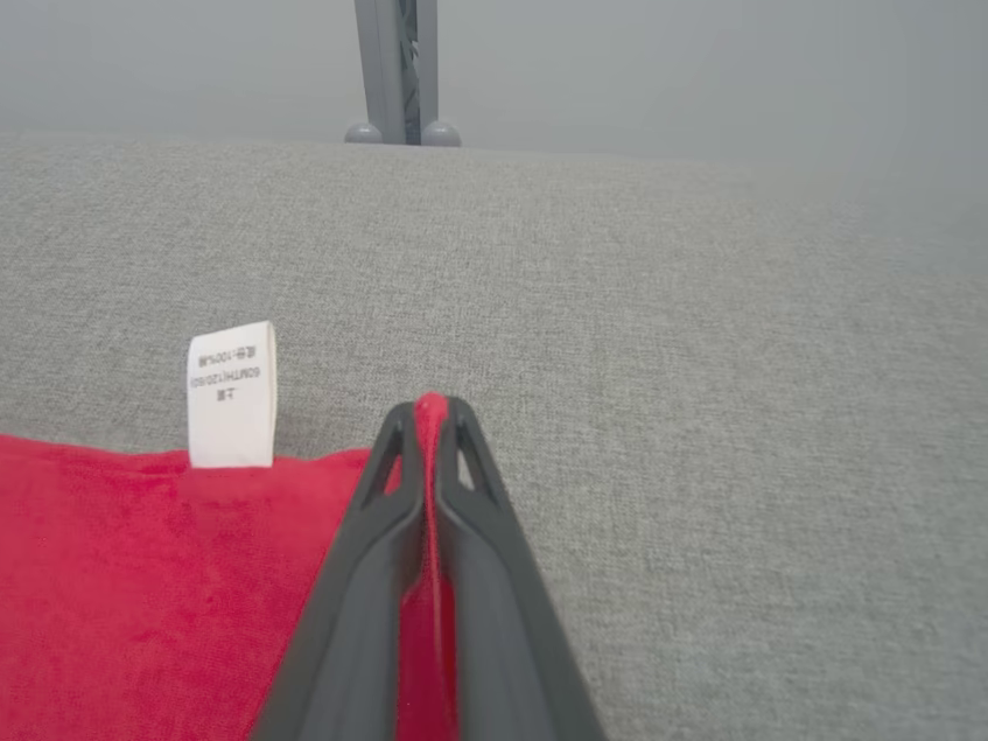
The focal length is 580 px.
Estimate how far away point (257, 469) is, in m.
0.13
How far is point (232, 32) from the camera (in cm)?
51.2
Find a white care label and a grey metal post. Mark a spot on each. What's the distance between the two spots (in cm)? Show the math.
White care label: at (233, 393), depth: about 12.8 cm
Grey metal post: at (392, 18), depth: about 49.8 cm
Offset across the image: about 31.1 cm
Depth offset = 49.8 - 12.8 = 37.0 cm
Total distance = sqrt(offset across the image^2 + depth offset^2) = sqrt(31.1^2 + 37.0^2) = 48.3 cm
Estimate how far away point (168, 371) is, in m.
0.17
